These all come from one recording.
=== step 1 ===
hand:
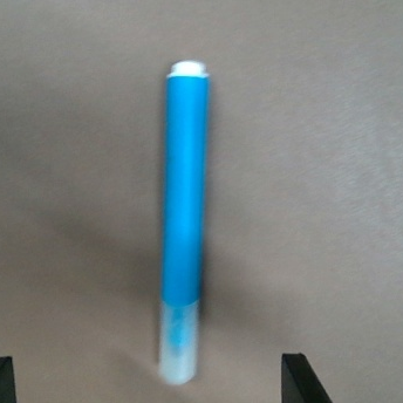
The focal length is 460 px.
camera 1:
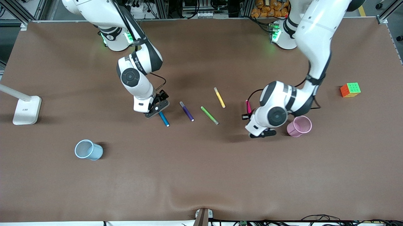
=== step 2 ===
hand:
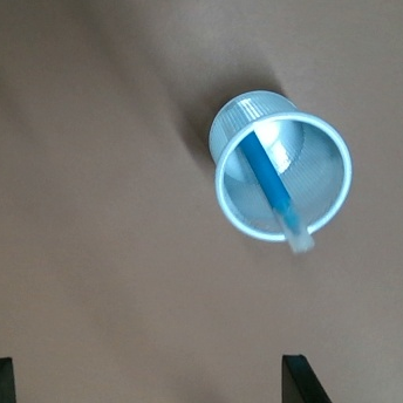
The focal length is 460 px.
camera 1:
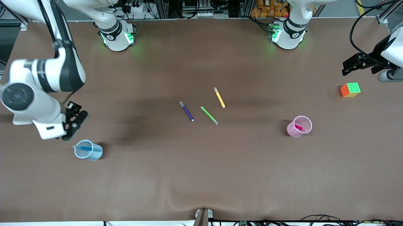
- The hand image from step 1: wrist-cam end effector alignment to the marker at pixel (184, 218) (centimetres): 1 to the right; 5 up
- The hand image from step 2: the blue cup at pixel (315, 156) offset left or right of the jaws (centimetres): 12 to the right
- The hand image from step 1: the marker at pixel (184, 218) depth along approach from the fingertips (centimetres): 2
